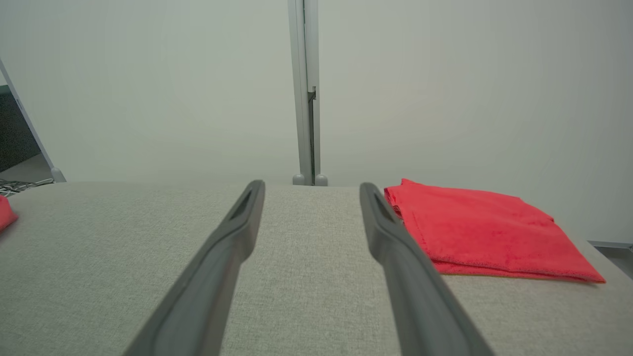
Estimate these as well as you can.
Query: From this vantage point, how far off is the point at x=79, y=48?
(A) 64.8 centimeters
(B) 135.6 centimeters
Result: A
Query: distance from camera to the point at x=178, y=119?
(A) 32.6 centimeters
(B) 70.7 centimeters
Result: B
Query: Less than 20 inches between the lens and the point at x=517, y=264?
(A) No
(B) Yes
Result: B
